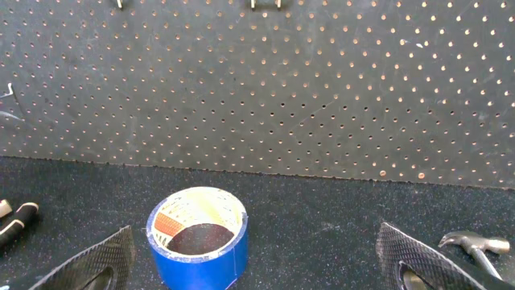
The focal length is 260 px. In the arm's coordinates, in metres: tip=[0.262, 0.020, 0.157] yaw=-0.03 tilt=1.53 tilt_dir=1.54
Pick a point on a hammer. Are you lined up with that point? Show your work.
Hammer: at (475, 243)
Going straight down, the gripper lands: below the picture
Error right in the picture ≈ 0.223 m
Error up in the picture ≈ 0.113 m
Picture right, in the arm's axes = (cos(yaw), sin(yaw)) = (cos(-0.03), sin(-0.03)) = (1.000, -0.030)
Picture up, in the arm's axes = (-sin(yaw), cos(yaw)) = (0.030, 1.000)
Move = error right × picture right + error up × picture up = 0.223 × (1.000, -0.030) + 0.113 × (0.030, 1.000) = (0.226, 0.106) m
Goal = tip + move = (0.262, 0.020) + (0.226, 0.106) = (0.488, 0.126) m
Distance to move = √(0.226² + 0.106²) = 0.250 m
Lined up (within 0.02 m)? 0.250 ≥ 0.02, so no
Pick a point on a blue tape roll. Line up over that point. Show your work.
Blue tape roll: at (197, 237)
Going straight down, the gripper lands: below the picture
Error right in the picture ≈ -0.064 m
Error up in the picture ≈ 0.125 m
Picture right, in the arm's axes = (cos(yaw), sin(yaw)) = (cos(-0.03), sin(-0.03)) = (1.000, -0.030)
Picture up, in the arm's axes = (-sin(yaw), cos(yaw)) = (0.030, 1.000)
Move = error right × picture right + error up × picture up = -0.064 × (1.000, -0.030) + 0.125 × (0.030, 1.000) = (-0.060, 0.127) m
Goal = tip + move = (0.262, 0.020) + (-0.060, 0.127) = (0.202, 0.147) m
Distance to move = √((-0.060)² + 0.127²) = 0.140 m
Lined up before moving (within 0.02 m)? 0.140 ≥ 0.02, so no
